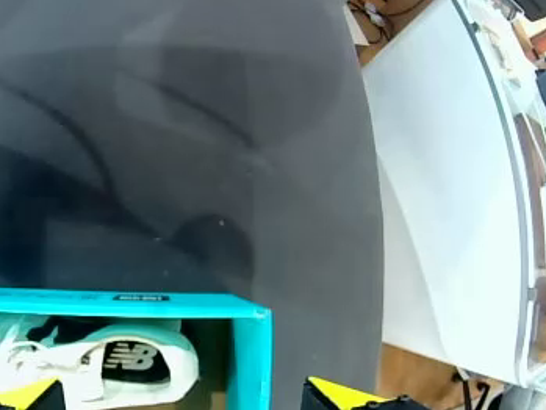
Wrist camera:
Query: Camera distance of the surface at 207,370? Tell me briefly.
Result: Approximately 36.2 centimetres.
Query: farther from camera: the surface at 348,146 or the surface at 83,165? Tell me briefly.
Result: I'd go with the surface at 348,146.
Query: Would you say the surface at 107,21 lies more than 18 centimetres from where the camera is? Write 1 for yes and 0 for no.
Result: 1
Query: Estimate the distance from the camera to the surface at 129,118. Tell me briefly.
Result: 39.3 centimetres or so.
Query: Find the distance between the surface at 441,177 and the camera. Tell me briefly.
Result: About 93.8 centimetres from the camera.
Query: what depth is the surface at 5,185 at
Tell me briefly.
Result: The camera is 32.2 centimetres from the surface at 5,185.
